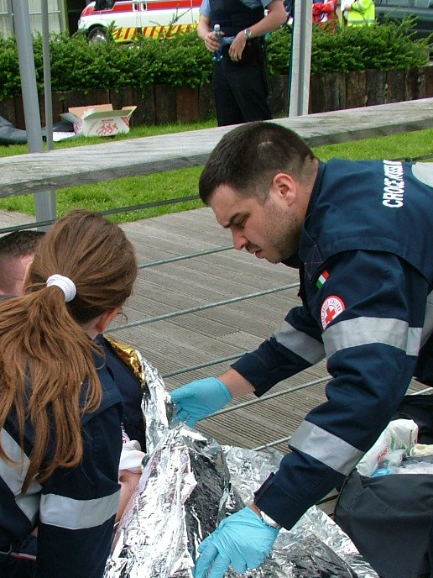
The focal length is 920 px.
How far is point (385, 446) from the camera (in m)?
2.758
